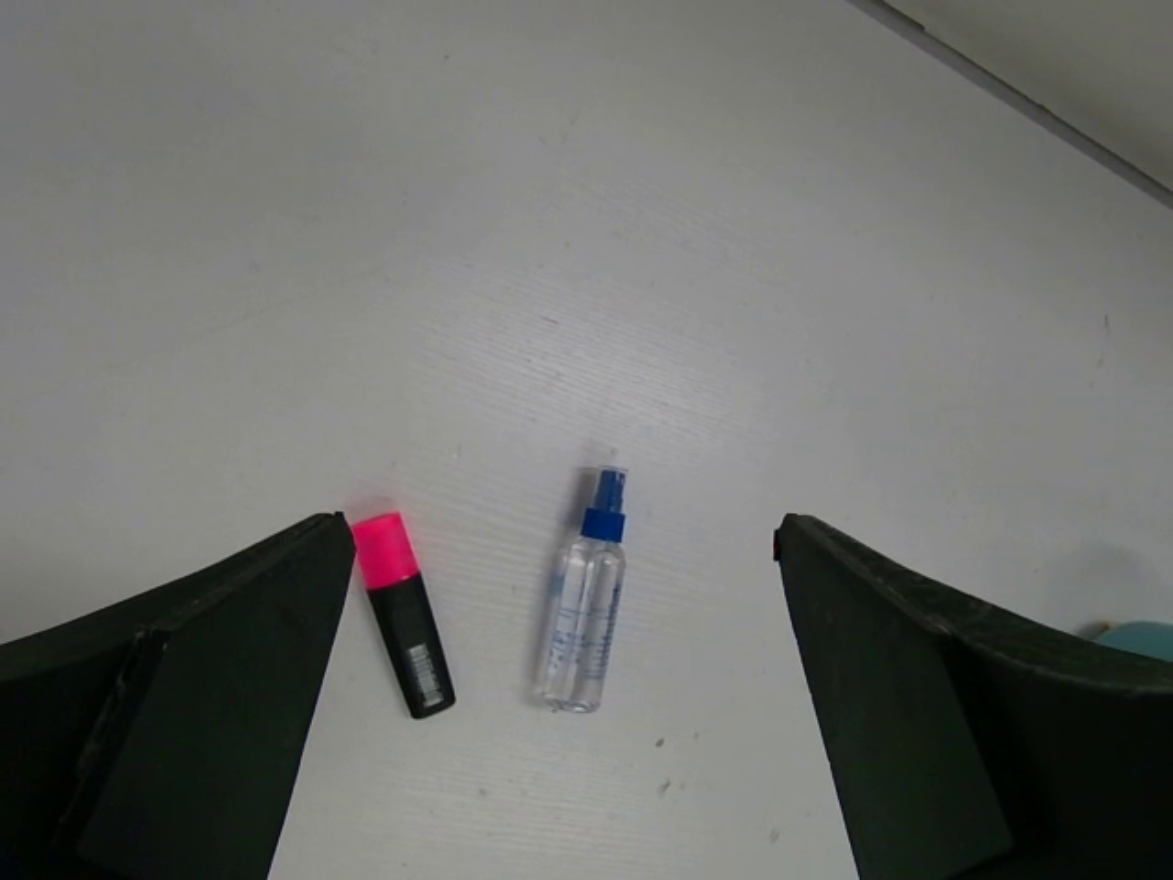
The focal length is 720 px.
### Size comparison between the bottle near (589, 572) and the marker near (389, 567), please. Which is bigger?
the bottle

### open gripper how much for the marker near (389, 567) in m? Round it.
0.03 meters

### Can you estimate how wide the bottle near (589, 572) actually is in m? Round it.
0.04 meters

